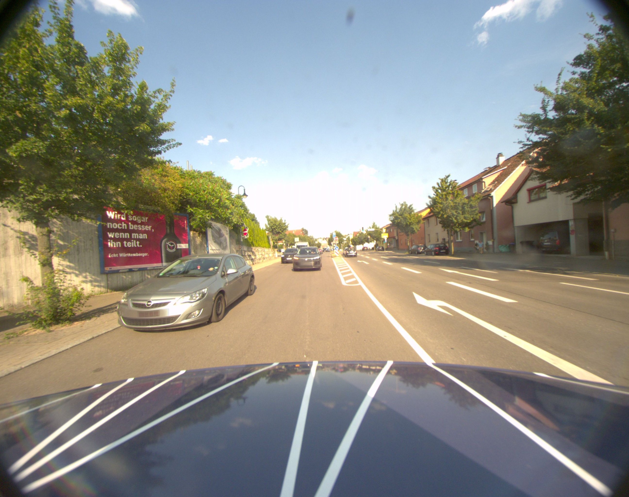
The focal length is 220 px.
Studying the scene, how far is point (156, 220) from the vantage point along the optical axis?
34.2 feet

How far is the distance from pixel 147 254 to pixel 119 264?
3.71 feet

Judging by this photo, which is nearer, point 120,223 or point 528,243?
point 120,223

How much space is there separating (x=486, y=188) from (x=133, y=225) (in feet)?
101

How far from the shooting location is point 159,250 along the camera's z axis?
34.3 feet

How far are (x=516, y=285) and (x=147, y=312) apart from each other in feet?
37.6

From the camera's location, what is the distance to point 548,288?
309 inches

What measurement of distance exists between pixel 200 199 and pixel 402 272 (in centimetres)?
1203

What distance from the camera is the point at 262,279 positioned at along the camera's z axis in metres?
12.2

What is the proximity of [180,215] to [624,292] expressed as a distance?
1853 centimetres

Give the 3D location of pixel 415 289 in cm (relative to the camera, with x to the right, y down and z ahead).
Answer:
(383, 147, 846)

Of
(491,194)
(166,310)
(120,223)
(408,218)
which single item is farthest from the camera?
(408,218)

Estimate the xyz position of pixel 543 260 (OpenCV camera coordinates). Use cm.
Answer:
(1660, 65, 1610)

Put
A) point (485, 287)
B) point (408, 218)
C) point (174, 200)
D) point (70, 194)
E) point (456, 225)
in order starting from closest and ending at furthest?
point (70, 194)
point (485, 287)
point (174, 200)
point (456, 225)
point (408, 218)

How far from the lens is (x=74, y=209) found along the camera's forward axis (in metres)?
5.18

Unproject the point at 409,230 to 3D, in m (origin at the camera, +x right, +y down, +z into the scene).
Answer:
(15.60, -3.32, 36.61)

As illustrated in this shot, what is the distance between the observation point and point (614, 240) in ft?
39.7

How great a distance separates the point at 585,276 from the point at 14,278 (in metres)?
21.5

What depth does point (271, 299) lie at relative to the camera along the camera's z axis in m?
7.42

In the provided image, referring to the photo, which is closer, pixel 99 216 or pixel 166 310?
pixel 166 310

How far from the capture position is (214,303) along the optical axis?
4.62 metres

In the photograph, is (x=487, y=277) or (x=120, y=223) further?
(x=487, y=277)

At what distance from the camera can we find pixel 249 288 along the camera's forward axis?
293 inches
